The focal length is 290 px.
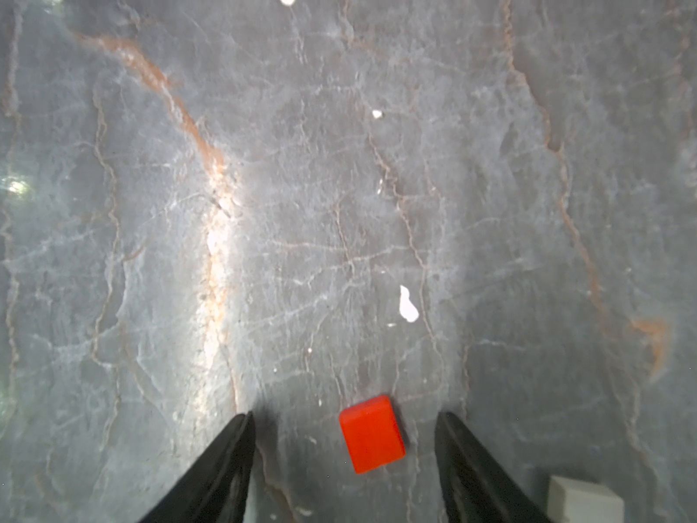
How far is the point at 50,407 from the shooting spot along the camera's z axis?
0.098 metres

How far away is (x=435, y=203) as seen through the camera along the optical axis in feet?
0.339

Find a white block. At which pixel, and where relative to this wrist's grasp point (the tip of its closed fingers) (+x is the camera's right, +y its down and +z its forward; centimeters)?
[587, 498], offset (7.3, 1.7, -0.6)

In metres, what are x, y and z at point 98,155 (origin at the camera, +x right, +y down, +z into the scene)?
(-0.091, -0.036, 0.105)

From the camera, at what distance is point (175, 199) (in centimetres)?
10.4

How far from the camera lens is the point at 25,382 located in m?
0.099

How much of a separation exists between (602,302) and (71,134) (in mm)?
197

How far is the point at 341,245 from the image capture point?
10.2 cm

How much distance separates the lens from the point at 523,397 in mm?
98

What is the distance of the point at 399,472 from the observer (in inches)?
3.80

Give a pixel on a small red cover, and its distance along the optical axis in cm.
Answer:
(372, 435), 9.1 cm

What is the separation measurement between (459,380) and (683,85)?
128 millimetres

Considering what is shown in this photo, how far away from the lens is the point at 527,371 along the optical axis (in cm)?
9.9

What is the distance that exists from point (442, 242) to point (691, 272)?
8.5cm

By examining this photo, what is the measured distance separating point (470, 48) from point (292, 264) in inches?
3.87

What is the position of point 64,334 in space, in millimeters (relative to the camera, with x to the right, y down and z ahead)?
(-99, 23, 100)
